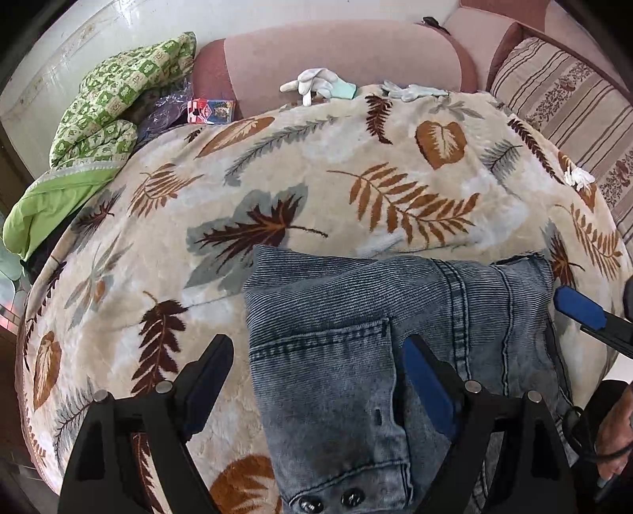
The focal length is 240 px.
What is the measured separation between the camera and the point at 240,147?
13.98 inches

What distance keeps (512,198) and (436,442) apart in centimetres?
26.6

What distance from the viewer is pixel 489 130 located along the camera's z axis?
335mm

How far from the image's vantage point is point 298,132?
0.35 m

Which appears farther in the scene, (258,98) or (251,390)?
(258,98)

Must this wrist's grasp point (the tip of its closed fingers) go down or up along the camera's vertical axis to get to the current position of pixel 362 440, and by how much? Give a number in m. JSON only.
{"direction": "down", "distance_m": 0.059}

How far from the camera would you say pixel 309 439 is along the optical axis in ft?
0.36

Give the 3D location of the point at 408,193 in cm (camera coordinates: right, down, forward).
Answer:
(10.9, -9.3, 26.0)

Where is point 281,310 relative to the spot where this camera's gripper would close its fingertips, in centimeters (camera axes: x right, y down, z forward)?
(-2.0, -1.2, 1.0)

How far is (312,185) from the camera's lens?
278 millimetres

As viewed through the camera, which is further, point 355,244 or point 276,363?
point 355,244

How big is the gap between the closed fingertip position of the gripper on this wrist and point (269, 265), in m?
0.06

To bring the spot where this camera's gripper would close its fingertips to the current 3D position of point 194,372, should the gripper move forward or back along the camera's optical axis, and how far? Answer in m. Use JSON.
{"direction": "back", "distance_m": 0.053}

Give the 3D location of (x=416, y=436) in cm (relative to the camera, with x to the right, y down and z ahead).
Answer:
(5.5, 9.0, 10.2)

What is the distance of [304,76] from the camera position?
39.5 centimetres

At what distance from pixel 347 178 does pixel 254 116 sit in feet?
1.08

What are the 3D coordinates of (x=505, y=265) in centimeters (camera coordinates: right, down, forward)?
(14.1, -0.5, 14.0)

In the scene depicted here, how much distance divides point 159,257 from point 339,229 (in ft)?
0.69

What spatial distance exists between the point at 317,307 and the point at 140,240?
0.28m

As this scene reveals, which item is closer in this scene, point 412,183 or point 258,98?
point 412,183

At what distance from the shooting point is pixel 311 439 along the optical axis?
11.1 cm

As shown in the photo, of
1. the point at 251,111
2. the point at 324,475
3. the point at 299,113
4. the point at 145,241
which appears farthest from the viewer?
the point at 251,111

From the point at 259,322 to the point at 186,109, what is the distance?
22.77 inches

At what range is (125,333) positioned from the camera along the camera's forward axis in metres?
0.19

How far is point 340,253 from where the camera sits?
0.22 m

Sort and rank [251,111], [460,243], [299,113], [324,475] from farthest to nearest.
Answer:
[251,111] → [299,113] → [460,243] → [324,475]

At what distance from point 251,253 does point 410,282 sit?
6.18 inches
